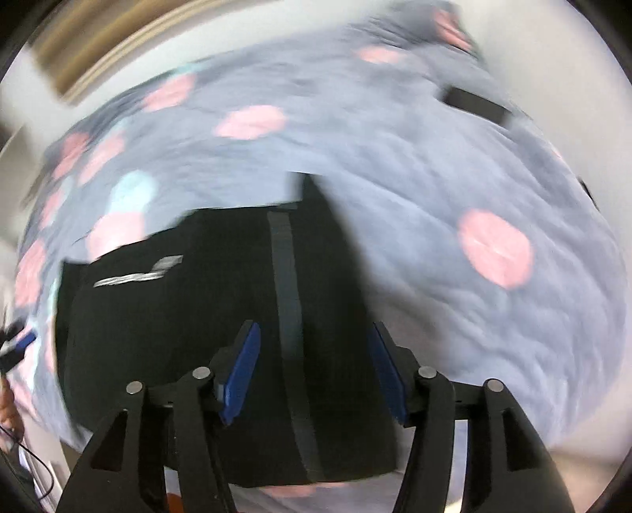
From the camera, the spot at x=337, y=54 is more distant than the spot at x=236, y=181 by 0.107 m.
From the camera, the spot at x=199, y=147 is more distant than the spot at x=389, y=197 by 0.098 m.
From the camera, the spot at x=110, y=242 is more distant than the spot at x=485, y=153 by 0.058 m.
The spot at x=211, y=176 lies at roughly 0.384 m from the camera.
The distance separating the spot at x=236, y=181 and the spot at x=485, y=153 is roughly 0.433 m.
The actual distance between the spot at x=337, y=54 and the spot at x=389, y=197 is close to 0.506 m.
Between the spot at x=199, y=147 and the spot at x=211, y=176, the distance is 0.104 m.
